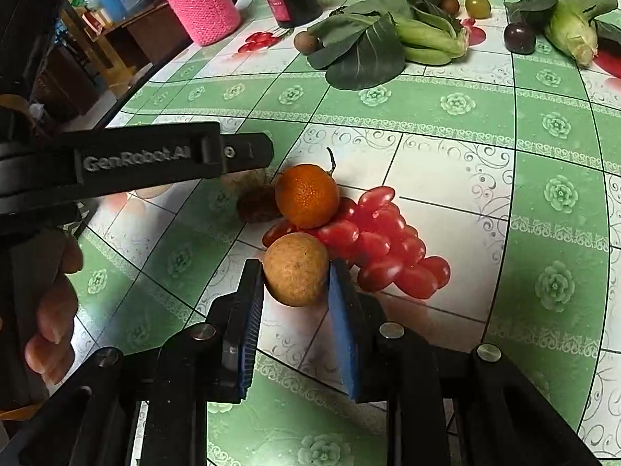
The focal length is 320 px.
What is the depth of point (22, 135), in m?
0.063
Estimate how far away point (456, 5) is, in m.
0.237
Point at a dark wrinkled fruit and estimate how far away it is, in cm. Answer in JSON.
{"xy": [257, 207], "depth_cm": 17.3}
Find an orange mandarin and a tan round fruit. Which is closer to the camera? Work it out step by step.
Orange mandarin: pixel (306, 195), depth ≈ 14.6 cm
Tan round fruit: pixel (296, 269), depth ≈ 11.0 cm
Depths: 11.0 < 14.6
Closer: tan round fruit
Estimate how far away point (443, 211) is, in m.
0.141
